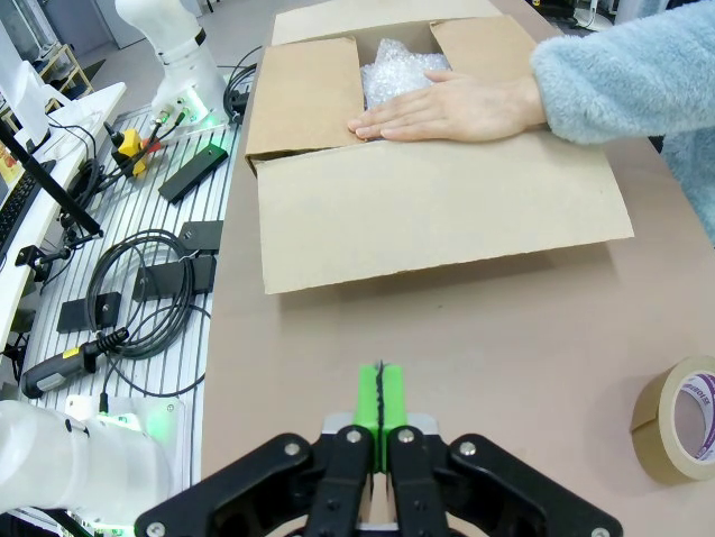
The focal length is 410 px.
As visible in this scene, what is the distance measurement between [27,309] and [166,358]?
43.3 cm

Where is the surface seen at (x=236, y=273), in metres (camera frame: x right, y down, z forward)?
(-0.132, 0.005, 0.423)

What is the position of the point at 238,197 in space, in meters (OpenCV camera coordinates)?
(-0.150, -0.090, 0.483)

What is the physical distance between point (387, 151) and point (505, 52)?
23.2 centimetres

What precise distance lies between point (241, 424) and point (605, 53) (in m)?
0.457

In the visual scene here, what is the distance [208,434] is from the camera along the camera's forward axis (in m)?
0.334

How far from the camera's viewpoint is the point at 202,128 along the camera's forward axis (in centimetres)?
81.4

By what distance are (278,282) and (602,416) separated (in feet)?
0.989

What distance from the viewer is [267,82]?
1.427ft

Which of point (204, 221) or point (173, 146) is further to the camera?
point (173, 146)

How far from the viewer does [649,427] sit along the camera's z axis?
9.78 inches

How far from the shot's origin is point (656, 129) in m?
0.271

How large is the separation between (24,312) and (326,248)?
77.4cm

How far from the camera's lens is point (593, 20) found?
7.378 feet

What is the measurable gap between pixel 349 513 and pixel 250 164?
35.4 centimetres

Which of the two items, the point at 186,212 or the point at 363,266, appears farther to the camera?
the point at 186,212

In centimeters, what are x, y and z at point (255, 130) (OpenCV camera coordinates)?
(-10.4, -14.0, 38.2)

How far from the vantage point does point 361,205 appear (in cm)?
32.0

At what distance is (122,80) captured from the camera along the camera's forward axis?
2838 mm

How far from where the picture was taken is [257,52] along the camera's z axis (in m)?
2.495

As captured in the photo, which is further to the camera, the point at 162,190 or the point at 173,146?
the point at 173,146

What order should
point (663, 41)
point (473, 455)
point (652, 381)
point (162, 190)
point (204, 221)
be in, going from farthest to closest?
point (162, 190) > point (204, 221) > point (652, 381) > point (663, 41) > point (473, 455)

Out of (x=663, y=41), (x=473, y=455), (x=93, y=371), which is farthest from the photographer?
(x=93, y=371)
